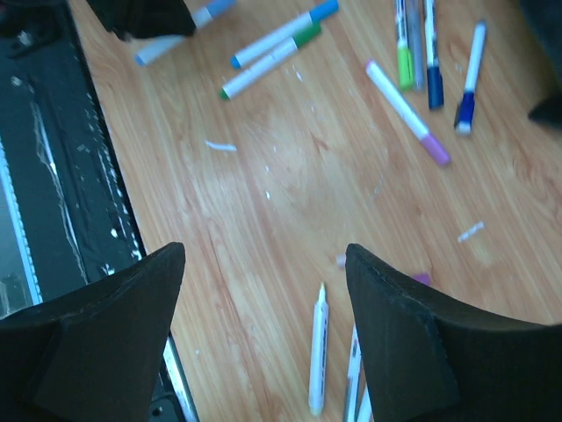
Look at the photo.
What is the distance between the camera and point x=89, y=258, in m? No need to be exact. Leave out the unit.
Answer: 0.35
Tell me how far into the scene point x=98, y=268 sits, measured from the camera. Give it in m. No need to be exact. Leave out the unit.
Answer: 0.35
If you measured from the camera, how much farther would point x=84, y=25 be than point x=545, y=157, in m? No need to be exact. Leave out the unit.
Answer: 0.10
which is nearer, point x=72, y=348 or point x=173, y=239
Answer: point x=72, y=348
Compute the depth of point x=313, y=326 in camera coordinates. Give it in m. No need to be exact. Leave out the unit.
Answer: 0.31
